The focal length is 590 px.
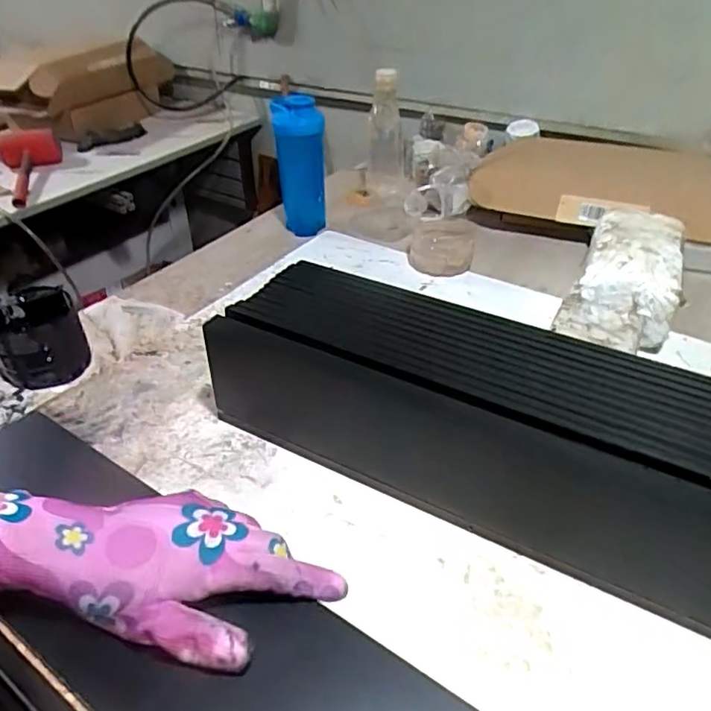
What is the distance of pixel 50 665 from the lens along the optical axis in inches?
12.55

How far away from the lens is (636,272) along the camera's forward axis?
0.769 metres

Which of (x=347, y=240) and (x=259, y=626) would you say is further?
(x=347, y=240)

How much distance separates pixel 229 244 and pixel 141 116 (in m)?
1.402

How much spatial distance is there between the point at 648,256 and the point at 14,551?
0.783 metres

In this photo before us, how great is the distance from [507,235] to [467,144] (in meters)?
0.364

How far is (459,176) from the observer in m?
1.225

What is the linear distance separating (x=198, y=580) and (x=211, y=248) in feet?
3.322

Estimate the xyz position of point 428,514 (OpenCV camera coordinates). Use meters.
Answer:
(0.073, 0.159, 0.590)

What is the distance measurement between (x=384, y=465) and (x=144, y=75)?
7.866ft

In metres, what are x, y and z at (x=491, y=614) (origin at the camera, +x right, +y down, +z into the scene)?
(0.116, 0.221, 0.506)

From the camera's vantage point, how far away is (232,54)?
230.9 cm

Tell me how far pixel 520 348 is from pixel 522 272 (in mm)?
576

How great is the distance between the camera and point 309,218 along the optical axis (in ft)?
4.092

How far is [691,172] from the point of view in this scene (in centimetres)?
115.6

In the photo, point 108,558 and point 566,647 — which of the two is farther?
point 566,647

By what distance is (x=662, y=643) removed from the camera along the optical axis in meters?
0.481

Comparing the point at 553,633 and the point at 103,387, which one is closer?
the point at 553,633

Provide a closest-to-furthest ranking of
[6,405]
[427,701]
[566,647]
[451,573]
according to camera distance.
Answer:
[427,701] < [566,647] < [451,573] < [6,405]

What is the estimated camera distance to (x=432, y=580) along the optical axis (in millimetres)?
534

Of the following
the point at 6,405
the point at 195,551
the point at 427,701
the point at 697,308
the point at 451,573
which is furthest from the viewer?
the point at 697,308

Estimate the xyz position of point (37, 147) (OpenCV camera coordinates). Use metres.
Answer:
(-0.959, -0.626, 1.785)

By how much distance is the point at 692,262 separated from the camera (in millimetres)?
977
